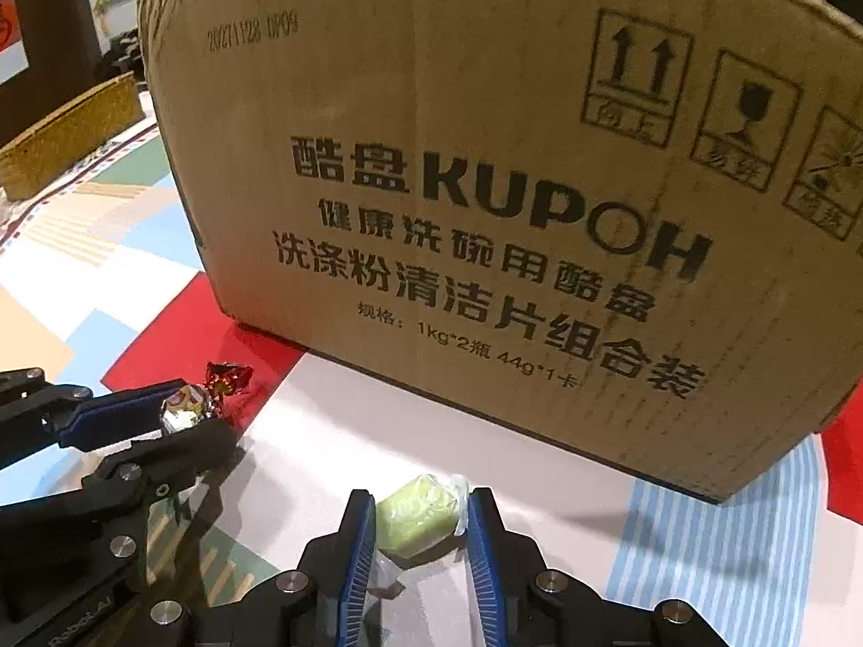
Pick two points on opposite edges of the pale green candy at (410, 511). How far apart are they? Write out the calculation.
Actual size ≈ 2.0 cm
Endpoints: (396, 491), (434, 545)
Size in the image = √((434 − 396)² + (545 − 491)²) = 66 px
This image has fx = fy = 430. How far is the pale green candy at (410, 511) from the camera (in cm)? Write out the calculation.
Depth = focal length × actual size / size in the image = 430 × 2.0 / 66 = 13.0 cm
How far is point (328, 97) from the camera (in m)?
0.080
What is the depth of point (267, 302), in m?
0.159
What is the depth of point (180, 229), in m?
0.249
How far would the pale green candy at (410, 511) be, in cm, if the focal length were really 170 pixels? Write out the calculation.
Depth = focal length × actual size / size in the image = 170 × 2.0 / 66 = 5.2 cm
